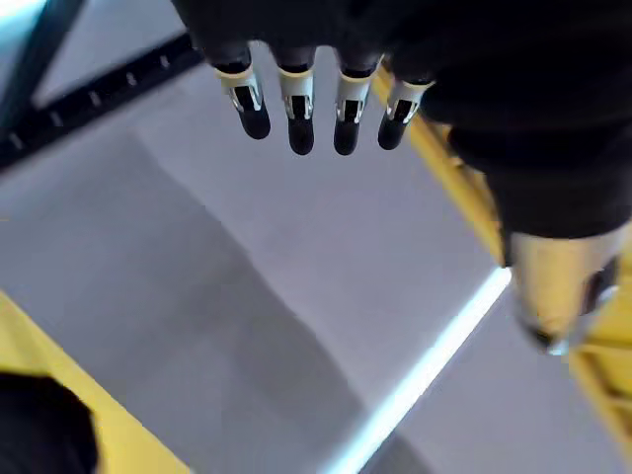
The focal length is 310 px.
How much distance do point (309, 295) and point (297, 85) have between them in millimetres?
649

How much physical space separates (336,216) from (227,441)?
595 millimetres

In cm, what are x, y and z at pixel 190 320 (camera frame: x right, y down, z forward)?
(-29.9, 14.8, 69.7)

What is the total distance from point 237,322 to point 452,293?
619mm

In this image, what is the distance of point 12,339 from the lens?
330 millimetres

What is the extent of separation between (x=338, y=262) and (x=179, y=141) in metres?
0.49

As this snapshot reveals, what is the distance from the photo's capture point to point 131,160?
0.70 metres

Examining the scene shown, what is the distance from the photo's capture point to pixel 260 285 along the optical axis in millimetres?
752

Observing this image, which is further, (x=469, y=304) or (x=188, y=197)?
(x=469, y=304)

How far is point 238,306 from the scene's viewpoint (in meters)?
0.73

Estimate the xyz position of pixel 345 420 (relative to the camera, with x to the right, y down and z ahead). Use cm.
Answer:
(5.6, 41.4, 77.4)

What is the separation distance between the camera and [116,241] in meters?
0.67

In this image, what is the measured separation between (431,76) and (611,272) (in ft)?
0.72

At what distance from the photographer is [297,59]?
0.11 meters

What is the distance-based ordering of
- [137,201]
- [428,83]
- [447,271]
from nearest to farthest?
[428,83]
[137,201]
[447,271]

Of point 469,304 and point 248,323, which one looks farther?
point 469,304

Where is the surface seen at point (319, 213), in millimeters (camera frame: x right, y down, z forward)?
(-9, -110, 823)

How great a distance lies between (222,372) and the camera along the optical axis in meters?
0.70

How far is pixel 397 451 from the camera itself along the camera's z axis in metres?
0.81

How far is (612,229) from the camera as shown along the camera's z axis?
19.6 centimetres

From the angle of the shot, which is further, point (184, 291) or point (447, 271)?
point (447, 271)

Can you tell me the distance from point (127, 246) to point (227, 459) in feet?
1.71

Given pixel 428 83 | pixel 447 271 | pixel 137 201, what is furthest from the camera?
pixel 447 271
